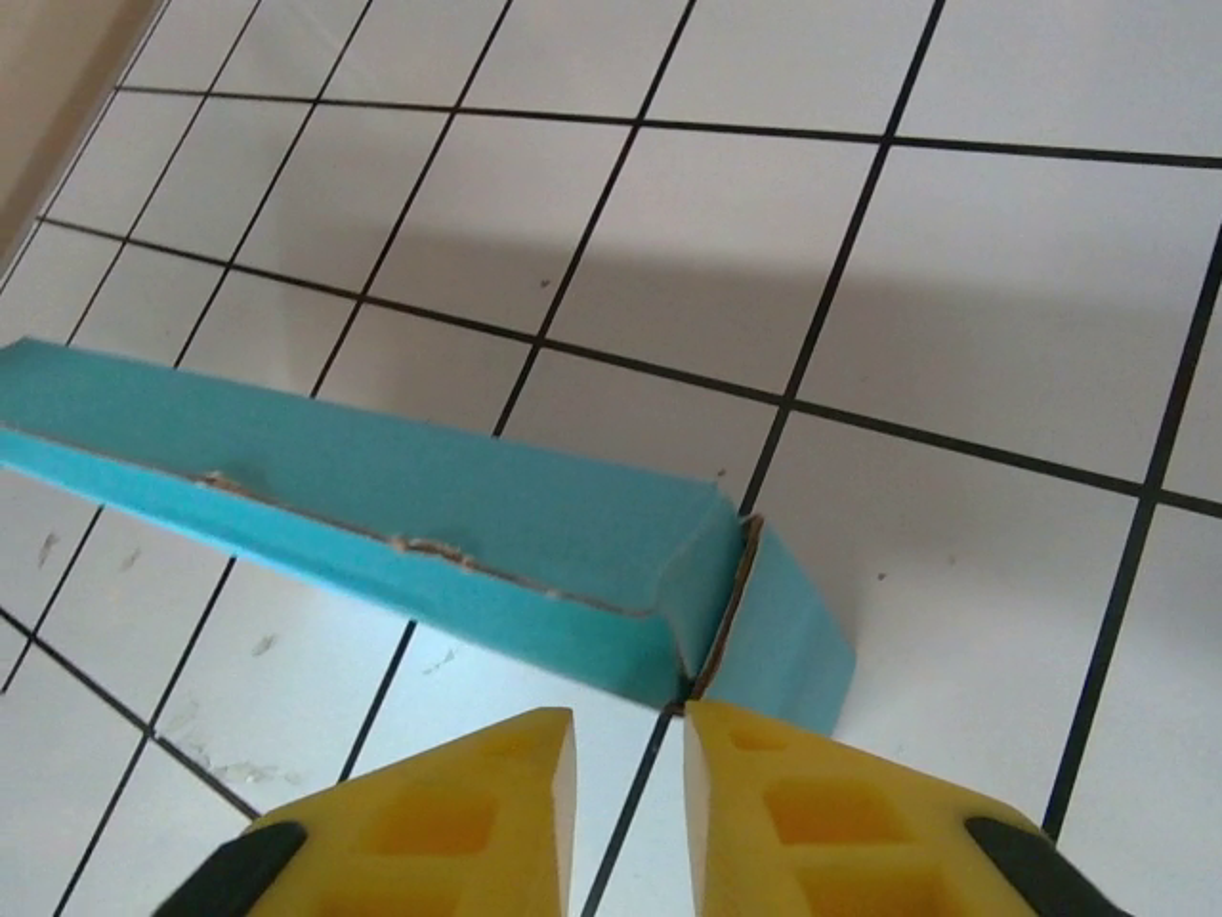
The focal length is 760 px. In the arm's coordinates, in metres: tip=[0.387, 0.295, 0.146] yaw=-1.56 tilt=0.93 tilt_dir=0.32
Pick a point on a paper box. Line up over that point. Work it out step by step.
Paper box: pixel (621, 577)
Going straight down, the gripper lands at: (807, 767)
Offset right in the picture ≈ 0.001 m
Offset up in the picture ≈ 0.020 m
Picture right, in the arm's axes = (cos(yaw), sin(yaw)) = (cos(-1.56), sin(-1.56)) = (0.011, -1.000)
Picture up, in the arm's axes = (-sin(yaw), cos(yaw)) = (1.000, 0.011)
Move = offset right × picture right + offset up × picture up = 0.001 × (0.011, -1.000) + 0.020 × (1.000, 0.011) = (0.020, -0.001) m
Target = tip + move = (0.387, 0.295) + (0.020, -0.001) = (0.407, 0.294) m
Length of the move = √(0.020² + (-0.001)²) = 0.02002 m
Lined up already (within 0.02 m)? 0.02002 ≥ 0.02, so no
